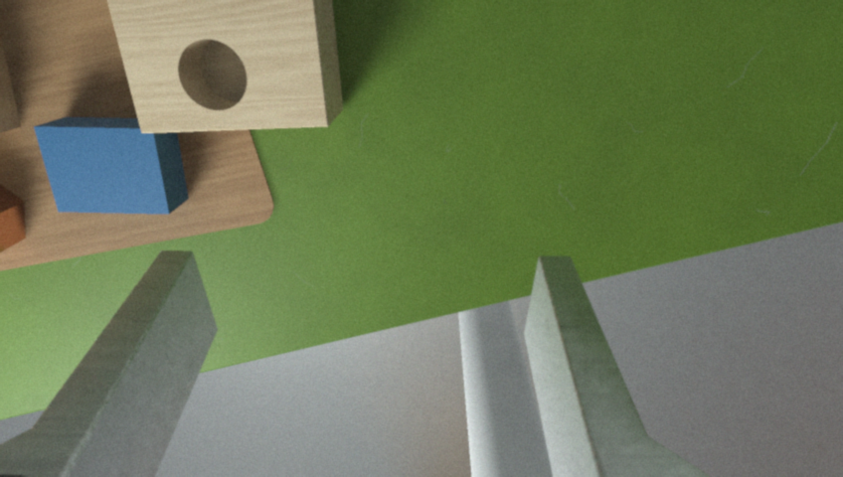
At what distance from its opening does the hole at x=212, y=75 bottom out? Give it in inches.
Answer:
roughly 0.9 inches
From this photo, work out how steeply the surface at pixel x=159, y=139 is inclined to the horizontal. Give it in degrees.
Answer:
roughly 89 degrees
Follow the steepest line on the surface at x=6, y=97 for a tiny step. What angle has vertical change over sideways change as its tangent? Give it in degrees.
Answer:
roughly 90 degrees
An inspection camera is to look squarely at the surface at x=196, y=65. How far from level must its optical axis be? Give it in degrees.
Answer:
roughly 2 degrees
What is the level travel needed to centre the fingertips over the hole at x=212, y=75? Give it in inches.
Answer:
roughly 3.2 inches
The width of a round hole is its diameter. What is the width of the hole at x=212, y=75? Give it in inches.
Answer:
roughly 1.1 inches
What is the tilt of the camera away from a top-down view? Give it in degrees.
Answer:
roughly 24 degrees
